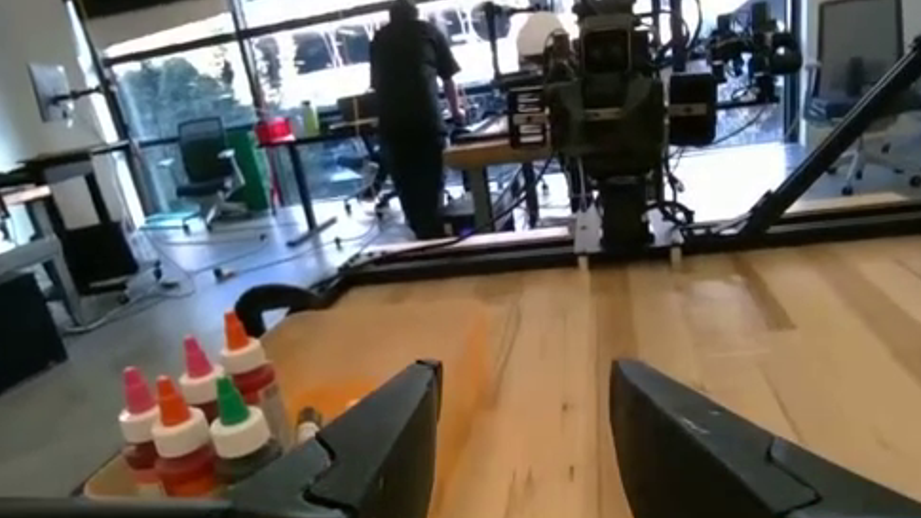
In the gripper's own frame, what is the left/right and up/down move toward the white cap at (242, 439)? left 0.125 m, down 0.122 m
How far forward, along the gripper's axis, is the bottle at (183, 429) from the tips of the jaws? 0.170 m
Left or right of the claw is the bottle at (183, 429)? left
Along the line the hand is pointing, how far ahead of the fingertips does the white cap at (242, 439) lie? 0.164 m
